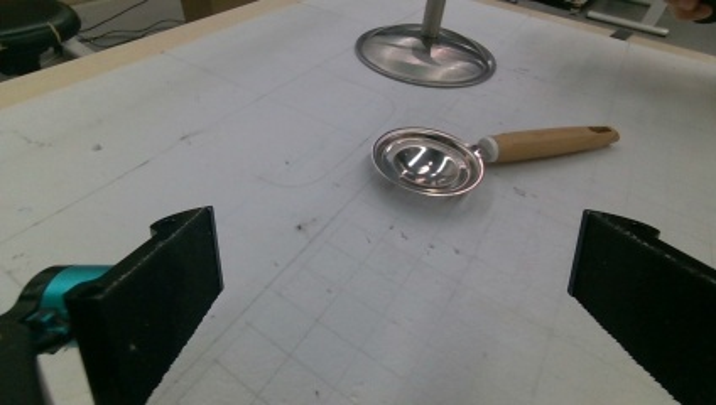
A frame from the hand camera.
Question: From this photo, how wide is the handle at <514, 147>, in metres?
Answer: 0.021 metres

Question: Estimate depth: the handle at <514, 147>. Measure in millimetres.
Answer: 251 millimetres

